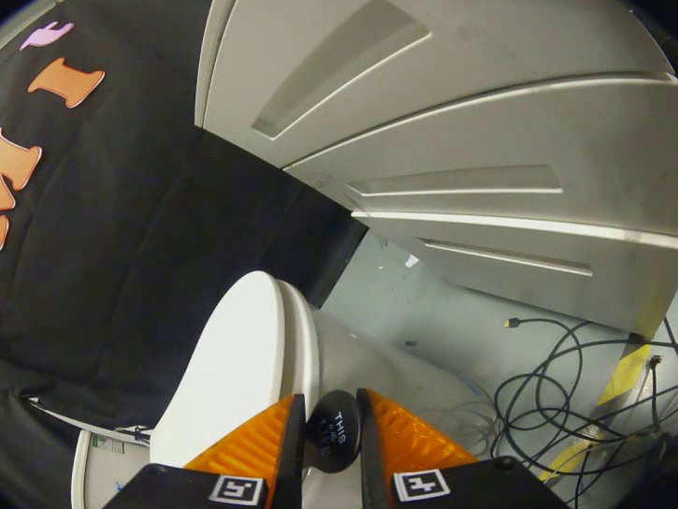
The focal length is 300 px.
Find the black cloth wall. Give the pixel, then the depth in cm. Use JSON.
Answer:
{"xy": [116, 231], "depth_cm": 71.6}

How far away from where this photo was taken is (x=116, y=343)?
79.2cm

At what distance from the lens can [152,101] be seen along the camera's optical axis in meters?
0.64

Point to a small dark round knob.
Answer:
(332, 442)

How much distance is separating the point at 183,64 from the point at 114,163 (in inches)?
15.91

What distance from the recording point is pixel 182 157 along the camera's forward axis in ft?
2.48

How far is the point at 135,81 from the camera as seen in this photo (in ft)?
1.89

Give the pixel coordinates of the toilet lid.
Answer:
(229, 370)

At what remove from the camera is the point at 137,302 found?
0.81 metres

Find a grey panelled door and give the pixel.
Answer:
[471, 137]

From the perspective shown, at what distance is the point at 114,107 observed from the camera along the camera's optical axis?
0.58m

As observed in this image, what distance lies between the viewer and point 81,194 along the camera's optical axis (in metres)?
0.62

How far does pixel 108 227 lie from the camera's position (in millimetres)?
698

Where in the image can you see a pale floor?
[453,315]

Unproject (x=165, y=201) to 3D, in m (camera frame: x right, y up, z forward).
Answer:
(-0.513, 0.184, 0.773)

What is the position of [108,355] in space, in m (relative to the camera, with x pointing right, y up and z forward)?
(-0.823, -0.406, 0.780)

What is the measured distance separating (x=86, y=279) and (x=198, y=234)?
16.74 inches
